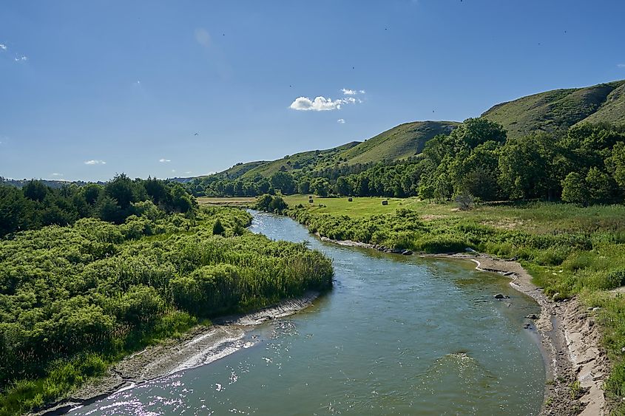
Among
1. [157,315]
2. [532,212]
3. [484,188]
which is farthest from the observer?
[484,188]

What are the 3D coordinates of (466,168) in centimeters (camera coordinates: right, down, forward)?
(2795, -712, 7712)

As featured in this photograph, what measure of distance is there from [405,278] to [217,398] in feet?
76.5

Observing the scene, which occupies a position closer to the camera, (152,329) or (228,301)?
(152,329)

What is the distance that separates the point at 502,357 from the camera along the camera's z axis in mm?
21328

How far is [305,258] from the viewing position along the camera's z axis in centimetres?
3512

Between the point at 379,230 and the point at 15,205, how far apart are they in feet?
141

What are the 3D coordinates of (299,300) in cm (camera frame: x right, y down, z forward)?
(-92, 676, 3106)

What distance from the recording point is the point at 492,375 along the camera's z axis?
19.5 m

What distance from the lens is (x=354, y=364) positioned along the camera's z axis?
2100cm

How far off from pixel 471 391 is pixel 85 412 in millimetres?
16092

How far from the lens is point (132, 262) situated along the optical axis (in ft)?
99.9

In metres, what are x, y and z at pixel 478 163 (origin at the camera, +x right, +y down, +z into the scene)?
(30.24, -8.10, 77.50)

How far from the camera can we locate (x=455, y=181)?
257 feet

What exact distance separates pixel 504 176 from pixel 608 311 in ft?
165

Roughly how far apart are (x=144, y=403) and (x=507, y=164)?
6632 centimetres

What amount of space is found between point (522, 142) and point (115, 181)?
2701 inches

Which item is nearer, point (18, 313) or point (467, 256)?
point (18, 313)

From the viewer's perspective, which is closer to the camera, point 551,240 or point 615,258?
point 615,258

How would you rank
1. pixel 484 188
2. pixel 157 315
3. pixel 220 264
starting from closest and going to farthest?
pixel 157 315 < pixel 220 264 < pixel 484 188

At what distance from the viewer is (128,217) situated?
61281 millimetres

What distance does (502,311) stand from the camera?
28.2 meters

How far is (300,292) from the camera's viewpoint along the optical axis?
3195 centimetres
